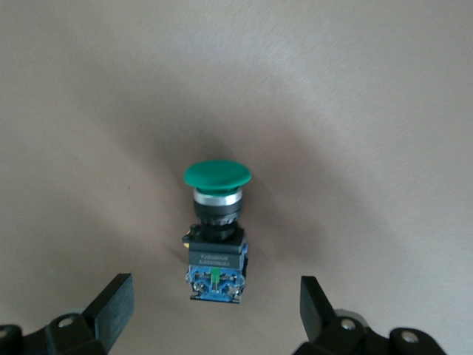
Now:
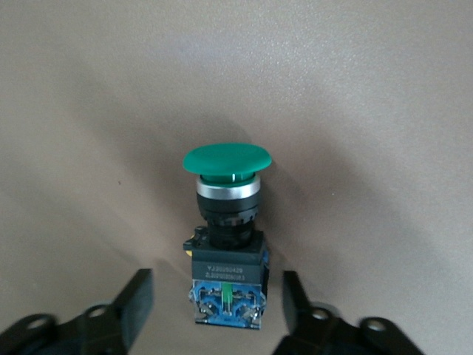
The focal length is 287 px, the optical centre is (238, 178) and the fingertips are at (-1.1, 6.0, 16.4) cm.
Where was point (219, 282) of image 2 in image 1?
[209, 267]
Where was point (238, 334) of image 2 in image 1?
[223, 307]
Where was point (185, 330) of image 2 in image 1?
[182, 303]
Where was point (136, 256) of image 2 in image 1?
[141, 242]
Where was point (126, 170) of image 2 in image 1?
[129, 167]
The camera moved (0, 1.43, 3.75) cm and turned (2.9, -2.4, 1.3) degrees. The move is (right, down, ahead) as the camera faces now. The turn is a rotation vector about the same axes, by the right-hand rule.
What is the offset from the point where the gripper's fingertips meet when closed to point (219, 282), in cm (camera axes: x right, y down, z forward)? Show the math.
In image 1: (209, 267)
Lens distortion: small
Without the rotation = (209, 267) rotated by (-2.9, 2.4, -1.3) degrees = (223, 283)
Disparity in x = 223 - 219 = 4 px, too small to triangulate
Depth by eye ≈ 13.0 cm
Right of the camera = (x - centre x) · depth / focal length = (219 - 238) · 13.0 / 287 = -0.9 cm
Down from the camera = (y - centre y) · depth / focal length = (282 - 178) · 13.0 / 287 = 4.7 cm
From the fingertips = (right, down, depth) - fingertips = (-0.9, 4.7, 13.0) - (-1.1, 6.0, 16.4) = (0.2, -1.3, -3.4) cm
Would closing now pinch that exact spot? maybe
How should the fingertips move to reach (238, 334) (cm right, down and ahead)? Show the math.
In image 1: (223, 307)
Lens distortion: small
Without the rotation = (223, 307) rotated by (-2.9, 2.4, -1.3) degrees = (238, 325)
Disparity in y = 325 - 334 = -9 px, too small to triangulate
Depth by eye ≈ 16.7 cm
Right of the camera = (x - centre x) · depth / focal length = (238 - 238) · 16.7 / 287 = 0.0 cm
Down from the camera = (y - centre y) · depth / focal length = (334 - 178) · 16.7 / 287 = 9.1 cm
From the fingertips = (right, down, depth) - fingertips = (0.0, 9.1, 16.7) - (-1.1, 6.0, 16.4) = (1.1, 3.1, 0.3) cm
Would closing now pinch that exact spot? no
